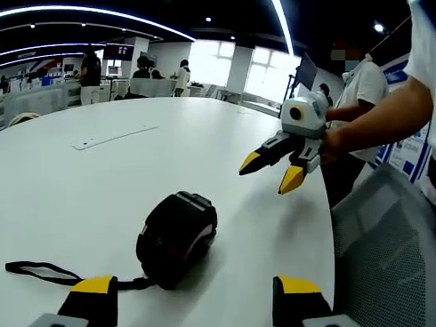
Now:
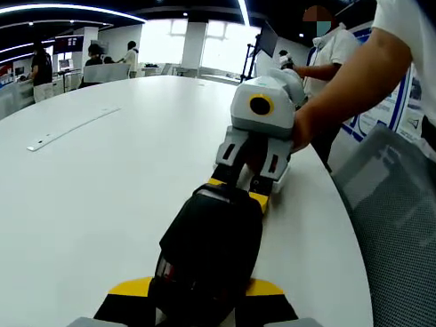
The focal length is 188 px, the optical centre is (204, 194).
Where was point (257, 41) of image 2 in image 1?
[297, 72]
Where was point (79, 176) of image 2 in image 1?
[115, 176]
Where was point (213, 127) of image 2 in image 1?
[233, 155]
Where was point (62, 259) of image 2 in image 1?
[91, 226]
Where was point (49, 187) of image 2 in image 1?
[90, 179]
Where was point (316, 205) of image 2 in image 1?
[302, 232]
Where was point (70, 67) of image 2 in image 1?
[119, 74]
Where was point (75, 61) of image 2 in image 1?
[123, 70]
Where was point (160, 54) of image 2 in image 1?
[206, 74]
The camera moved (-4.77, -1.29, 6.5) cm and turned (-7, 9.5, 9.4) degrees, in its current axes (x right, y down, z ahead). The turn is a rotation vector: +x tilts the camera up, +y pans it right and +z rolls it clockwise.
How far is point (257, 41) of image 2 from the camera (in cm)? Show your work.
In image 1: (297, 72)
Lens distortion: too large to triangulate
Depth by eye ≈ 148.6 cm
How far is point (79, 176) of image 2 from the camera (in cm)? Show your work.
In image 1: (115, 176)
Lens distortion: too large to triangulate
Depth by eye ≈ 21.2 cm
